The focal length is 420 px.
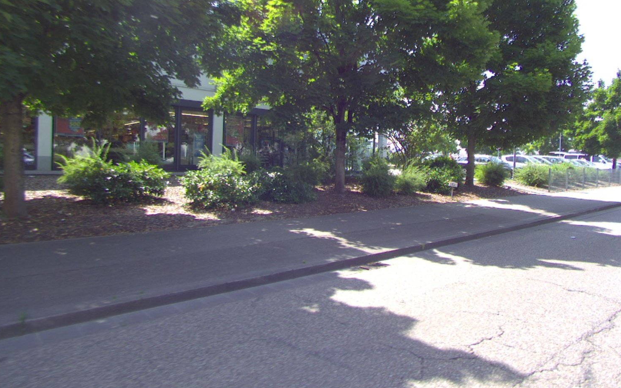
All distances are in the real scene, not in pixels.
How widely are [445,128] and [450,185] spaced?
3.21 metres

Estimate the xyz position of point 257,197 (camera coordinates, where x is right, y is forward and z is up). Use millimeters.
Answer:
(-1382, 10907, -83)

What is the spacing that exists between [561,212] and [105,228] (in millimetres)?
12160

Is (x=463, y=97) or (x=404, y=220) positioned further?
(x=463, y=97)

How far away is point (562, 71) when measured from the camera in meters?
14.8

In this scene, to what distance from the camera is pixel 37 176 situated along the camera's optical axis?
41.2 feet

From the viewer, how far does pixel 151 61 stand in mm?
6941

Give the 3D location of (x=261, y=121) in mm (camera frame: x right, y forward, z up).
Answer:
(-1276, 10697, 1801)

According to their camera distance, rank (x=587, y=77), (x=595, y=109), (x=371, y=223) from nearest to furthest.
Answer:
1. (x=371, y=223)
2. (x=587, y=77)
3. (x=595, y=109)

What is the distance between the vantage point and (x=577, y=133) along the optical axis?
32.9m

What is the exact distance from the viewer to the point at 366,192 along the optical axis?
13.9 meters

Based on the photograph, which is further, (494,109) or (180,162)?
(180,162)

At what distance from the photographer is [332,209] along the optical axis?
10.9 m

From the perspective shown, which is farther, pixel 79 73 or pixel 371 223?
pixel 371 223

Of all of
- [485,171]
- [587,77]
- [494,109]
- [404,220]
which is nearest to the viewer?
[404,220]

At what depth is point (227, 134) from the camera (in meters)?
18.8

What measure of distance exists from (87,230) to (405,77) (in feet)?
30.2

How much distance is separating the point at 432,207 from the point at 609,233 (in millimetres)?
4284

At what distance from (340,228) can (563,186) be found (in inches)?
721

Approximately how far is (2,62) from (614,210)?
1658 cm

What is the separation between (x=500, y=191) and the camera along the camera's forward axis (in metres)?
17.1

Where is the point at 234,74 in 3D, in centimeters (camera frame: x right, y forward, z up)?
(-206, 1112, 311)

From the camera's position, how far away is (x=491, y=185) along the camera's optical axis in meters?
18.3
